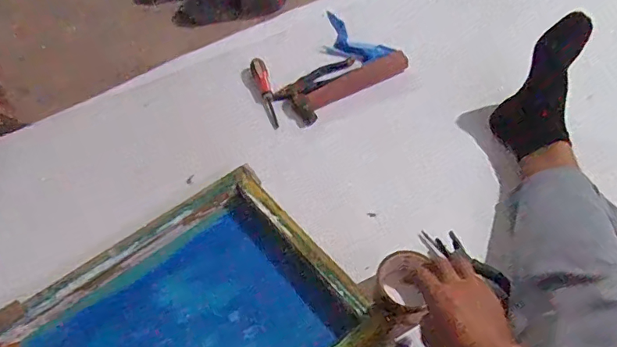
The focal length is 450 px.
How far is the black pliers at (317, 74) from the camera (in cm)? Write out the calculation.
Opposite edges: (274, 100), (354, 58)
Actual span across the view ≈ 18.6 cm
Apparent span = √((354 − 274)² + (100 − 58)²) = 90 px
Depth = focal length × actual span ÷ apparent span = 450 × 18.6 ÷ 90 = 93.0 cm
